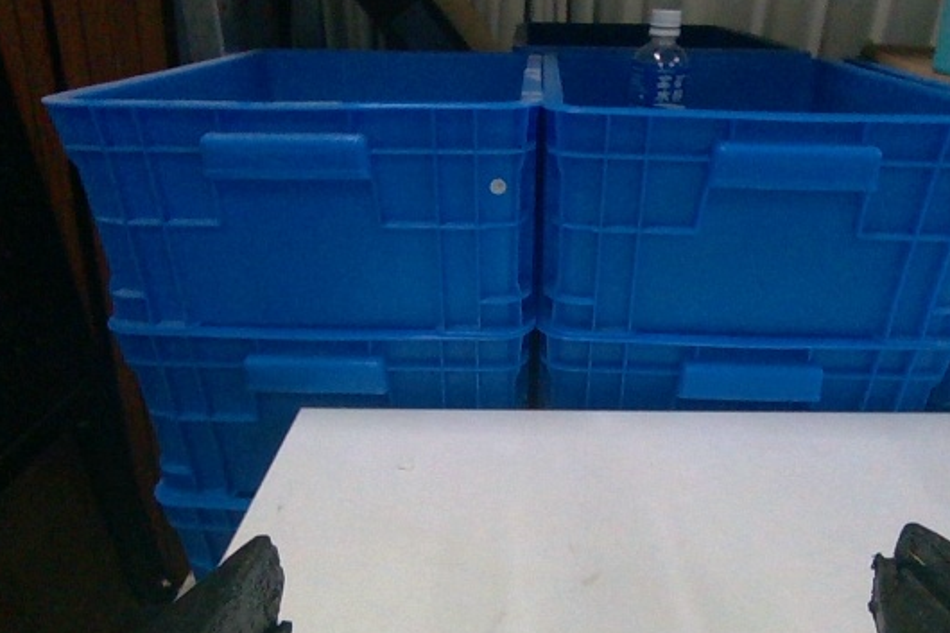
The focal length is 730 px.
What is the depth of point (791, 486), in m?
0.466
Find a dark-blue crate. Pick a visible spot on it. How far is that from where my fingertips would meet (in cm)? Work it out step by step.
Where the fingertips would meet: pixel (587, 564), depth ~ 10.0 cm
Dark-blue crate: pixel (592, 370), depth ~ 54.6 cm
Forward = object depth - fingertip depth = 54.6 - 10.0 = 44.6 cm
Right of the fingertips ~ 4.2 cm
Down from the fingertips ~ -4.6 cm
Total distance = sqrt(forward**2 + right**2 + down**2) = sqrt(44.6**2 + 4.2**2 + (-4.6)**2) = 45.0 cm
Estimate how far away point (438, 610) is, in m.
0.373
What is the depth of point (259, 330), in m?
0.515
